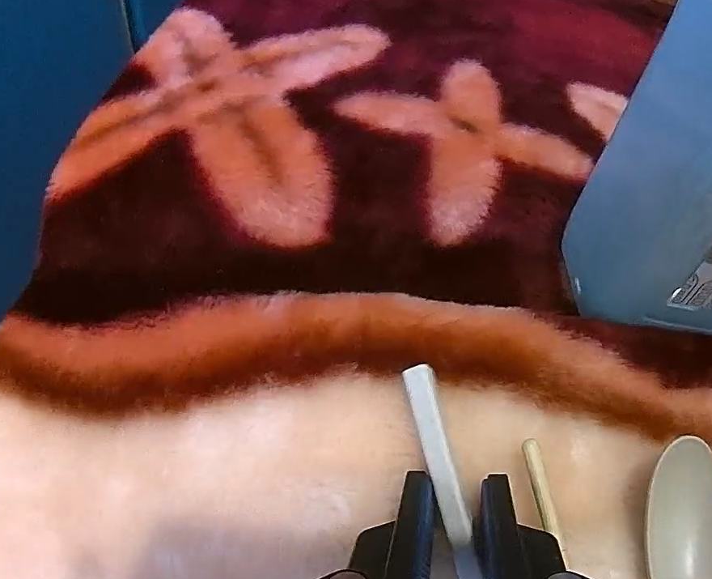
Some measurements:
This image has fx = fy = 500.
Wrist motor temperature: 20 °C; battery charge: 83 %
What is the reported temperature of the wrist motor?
20 °C
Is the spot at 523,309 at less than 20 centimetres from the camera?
yes
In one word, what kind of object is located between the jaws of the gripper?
Stick
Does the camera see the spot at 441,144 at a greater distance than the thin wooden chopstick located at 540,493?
yes
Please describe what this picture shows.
A black two-jawed gripper is positioned over a plush burgundy, orange and cream blanket, with a white stick between its jaws and a thin tan stick, a beige spoon and a blue container nearby.
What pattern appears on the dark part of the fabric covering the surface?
It bears orange-pink, flower-like shapes with rounded petals.
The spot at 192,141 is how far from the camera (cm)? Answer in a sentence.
The spot at 192,141 sits about 18.3 centimetres away.
